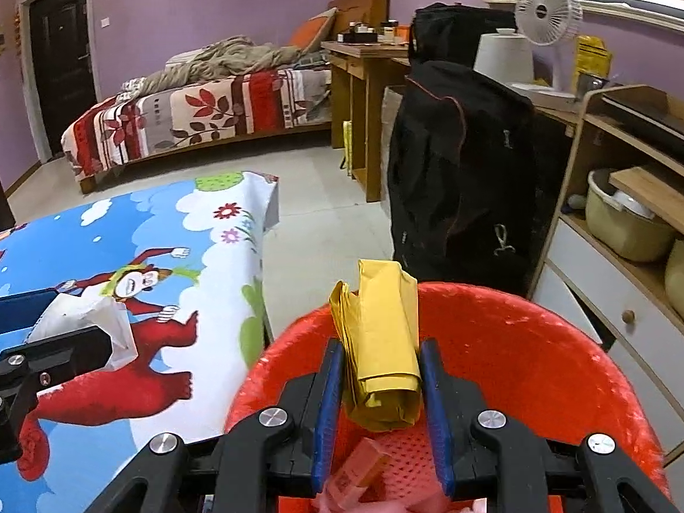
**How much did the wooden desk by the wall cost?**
Can't tell from the photo.

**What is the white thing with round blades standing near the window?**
It is a white electric fan.

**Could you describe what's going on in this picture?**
A gripper is holding a folded yellow wrapper above a red-lined container in a room with purple walls. To the left is a table with a colorful cartoon cloth, where a second gripper holds something white. A bed, a wooden desk, black bags and a cabinet with drawers fill the rest of the room.

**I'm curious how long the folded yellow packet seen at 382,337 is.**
6.1 cm.

